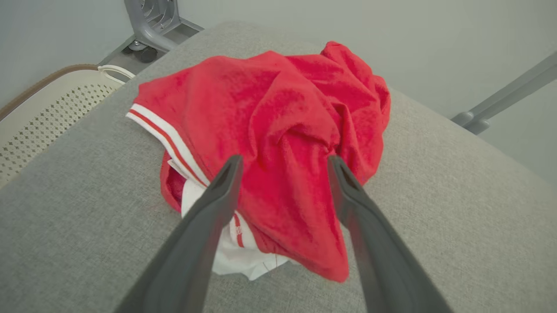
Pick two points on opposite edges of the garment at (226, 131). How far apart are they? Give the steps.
Actual span ≈ 21.1 cm
Opposite edges: (133, 105), (374, 172)
Span in the image = √((374 - 133)² + (172 - 105)²) = 250 px
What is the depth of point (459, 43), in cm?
45.4
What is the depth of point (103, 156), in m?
0.168
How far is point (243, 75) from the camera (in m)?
0.169
